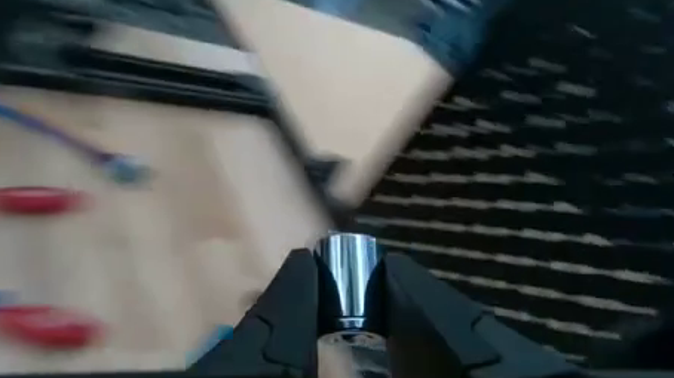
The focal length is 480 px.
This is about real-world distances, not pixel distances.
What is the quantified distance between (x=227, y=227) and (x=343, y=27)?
0.947 m

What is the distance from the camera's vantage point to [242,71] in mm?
761

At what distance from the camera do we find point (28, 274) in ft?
1.215

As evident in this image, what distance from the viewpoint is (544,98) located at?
0.308 m

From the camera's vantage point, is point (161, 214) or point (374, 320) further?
point (161, 214)

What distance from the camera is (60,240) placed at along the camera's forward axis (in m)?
0.405

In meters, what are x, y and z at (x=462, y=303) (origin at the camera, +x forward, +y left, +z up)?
(0.079, -0.020, -0.019)

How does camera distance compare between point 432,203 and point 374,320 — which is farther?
point 432,203

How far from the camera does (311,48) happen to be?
3.518 ft

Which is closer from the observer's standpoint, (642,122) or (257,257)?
(642,122)

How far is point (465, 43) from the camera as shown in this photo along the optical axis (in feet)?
1.149

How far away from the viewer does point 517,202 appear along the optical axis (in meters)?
0.321

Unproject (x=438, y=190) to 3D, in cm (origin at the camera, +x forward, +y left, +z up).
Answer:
(36.6, -7.6, -0.1)

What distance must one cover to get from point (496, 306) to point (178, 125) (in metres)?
0.442

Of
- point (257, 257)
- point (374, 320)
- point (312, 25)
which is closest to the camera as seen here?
point (374, 320)

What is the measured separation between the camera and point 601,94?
0.284 metres

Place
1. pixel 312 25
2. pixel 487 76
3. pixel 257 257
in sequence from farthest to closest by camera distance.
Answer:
pixel 312 25 → pixel 257 257 → pixel 487 76

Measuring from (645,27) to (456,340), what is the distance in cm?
27.3

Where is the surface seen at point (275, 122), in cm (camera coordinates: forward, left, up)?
(71.4, 9.3, 9.9)

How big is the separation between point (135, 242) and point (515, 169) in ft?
1.111

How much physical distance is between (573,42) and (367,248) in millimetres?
256

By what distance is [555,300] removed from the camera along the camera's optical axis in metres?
0.301
